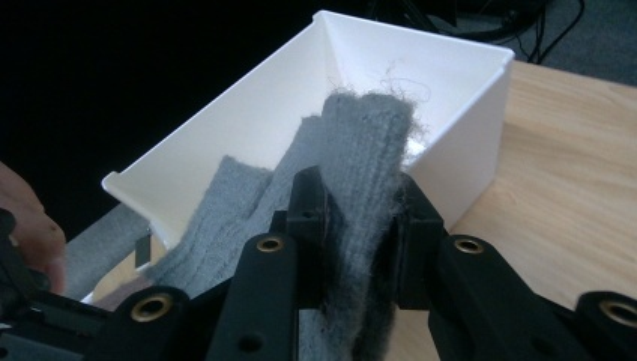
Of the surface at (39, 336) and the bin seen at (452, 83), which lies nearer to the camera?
I'd say the surface at (39, 336).

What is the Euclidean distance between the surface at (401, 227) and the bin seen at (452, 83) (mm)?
approx 249 mm

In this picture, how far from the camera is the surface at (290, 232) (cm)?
Roughly 7.7 cm.

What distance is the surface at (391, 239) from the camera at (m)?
Maybe 0.083 m.

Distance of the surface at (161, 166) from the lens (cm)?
Around 31.5 cm.

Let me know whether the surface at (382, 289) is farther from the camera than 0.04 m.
yes

